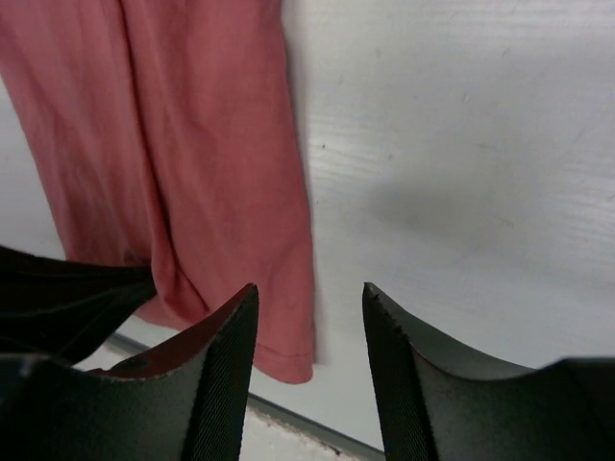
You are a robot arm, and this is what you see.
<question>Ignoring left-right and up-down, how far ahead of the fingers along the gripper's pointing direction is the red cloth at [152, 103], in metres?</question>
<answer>Approx. 0.106 m.</answer>
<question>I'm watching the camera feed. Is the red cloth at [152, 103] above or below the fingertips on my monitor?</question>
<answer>Above.</answer>
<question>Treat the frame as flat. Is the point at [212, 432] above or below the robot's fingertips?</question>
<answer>Below.</answer>
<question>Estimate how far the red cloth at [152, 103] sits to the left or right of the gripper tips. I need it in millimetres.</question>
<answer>Left: 88 mm.</answer>
